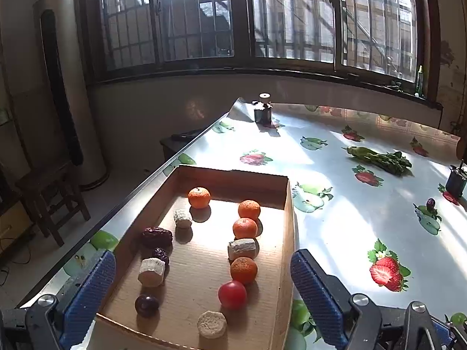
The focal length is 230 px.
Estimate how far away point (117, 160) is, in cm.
207.6
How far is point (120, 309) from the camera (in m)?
0.23
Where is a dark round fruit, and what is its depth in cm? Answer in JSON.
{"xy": [146, 305], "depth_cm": 21.6}
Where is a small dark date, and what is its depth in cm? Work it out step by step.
Position in the image: (152, 237)
Endpoints: (141, 237), (172, 237)
Size in the image = 172 - 141 = 31 px
Real size ≈ 4.2 cm
Distance = focal length * real size / size in the image = 230 * 4.2 / 31 = 31.2 cm
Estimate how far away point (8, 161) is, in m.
1.31
